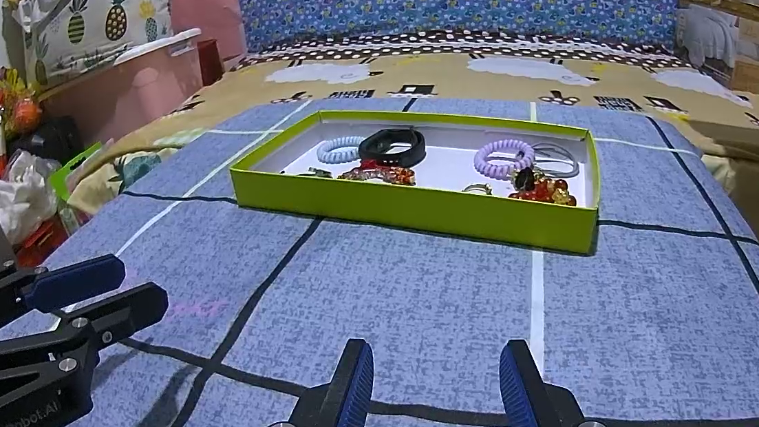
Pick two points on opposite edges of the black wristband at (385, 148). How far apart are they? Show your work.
Actual size ≈ 5.9 cm
Edge pixels: (358, 148), (424, 148)
Size in the image = 424 − 358 = 66 px
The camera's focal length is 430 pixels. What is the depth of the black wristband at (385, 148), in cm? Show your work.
Depth = focal length × actual size ÷ size in the image = 430 × 5.9 ÷ 66 = 38.4 cm
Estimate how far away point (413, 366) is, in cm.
19.4
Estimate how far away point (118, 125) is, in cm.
93.9
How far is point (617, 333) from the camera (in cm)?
20.2
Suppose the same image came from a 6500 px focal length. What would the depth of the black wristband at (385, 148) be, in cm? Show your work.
Depth = focal length × actual size ÷ size in the image = 6500 × 5.9 ÷ 66 = 581.1 cm
